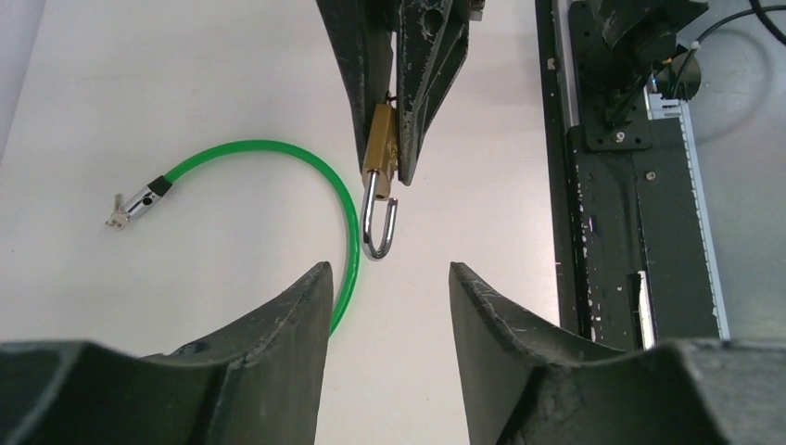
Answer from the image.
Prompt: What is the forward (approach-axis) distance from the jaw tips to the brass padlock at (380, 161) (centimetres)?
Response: Close to 4.4 centimetres.

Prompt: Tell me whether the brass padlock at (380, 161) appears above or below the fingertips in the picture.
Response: The brass padlock at (380, 161) appears above the fingertips in the picture.

